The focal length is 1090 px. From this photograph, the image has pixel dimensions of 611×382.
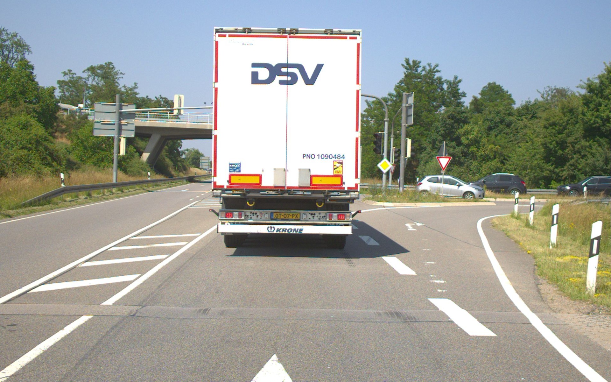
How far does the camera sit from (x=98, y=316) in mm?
11017

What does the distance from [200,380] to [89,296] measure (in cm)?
524

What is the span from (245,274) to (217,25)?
473 cm

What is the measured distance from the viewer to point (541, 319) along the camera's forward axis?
11.4 m

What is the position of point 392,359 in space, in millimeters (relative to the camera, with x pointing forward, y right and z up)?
(8911, 728, -1400)

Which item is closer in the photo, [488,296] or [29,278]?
[488,296]

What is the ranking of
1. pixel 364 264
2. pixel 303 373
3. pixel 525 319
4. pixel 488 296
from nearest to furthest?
pixel 303 373 < pixel 525 319 < pixel 488 296 < pixel 364 264

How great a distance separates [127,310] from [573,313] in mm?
5231

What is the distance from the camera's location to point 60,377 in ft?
26.3

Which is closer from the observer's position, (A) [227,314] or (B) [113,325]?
(B) [113,325]

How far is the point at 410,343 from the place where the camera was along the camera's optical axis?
979 cm

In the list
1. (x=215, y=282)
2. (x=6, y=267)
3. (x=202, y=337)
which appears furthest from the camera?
(x=6, y=267)

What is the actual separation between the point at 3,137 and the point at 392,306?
45.3 meters

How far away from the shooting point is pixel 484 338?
1016 centimetres

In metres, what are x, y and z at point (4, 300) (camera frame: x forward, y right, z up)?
(12.34, -3.38, -1.27)

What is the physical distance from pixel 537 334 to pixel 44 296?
5.79m

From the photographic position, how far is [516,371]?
8284 mm

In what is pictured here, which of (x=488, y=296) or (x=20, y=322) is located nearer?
(x=20, y=322)

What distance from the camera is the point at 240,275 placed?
15723mm

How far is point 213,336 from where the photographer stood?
32.6 ft

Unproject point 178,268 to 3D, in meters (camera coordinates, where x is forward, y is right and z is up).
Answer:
(16.66, -1.90, -1.23)

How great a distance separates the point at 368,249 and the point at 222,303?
9.06 meters

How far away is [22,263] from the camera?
56.4ft
